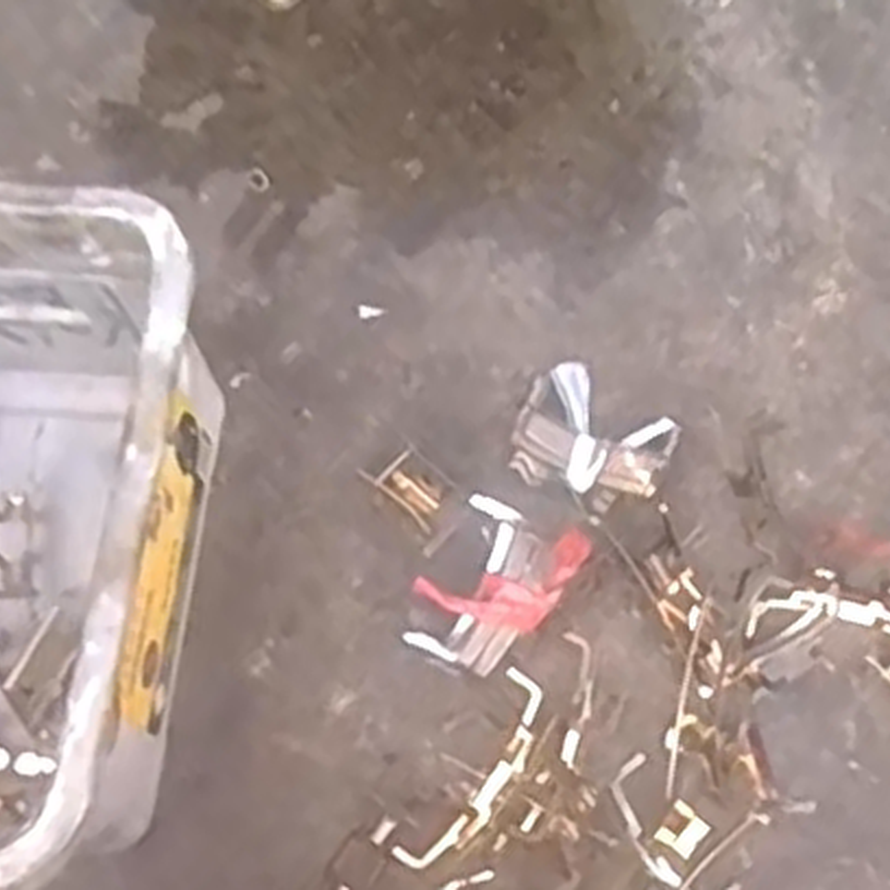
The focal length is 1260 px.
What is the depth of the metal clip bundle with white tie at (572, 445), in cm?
44.0
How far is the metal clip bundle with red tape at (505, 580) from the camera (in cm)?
41.2
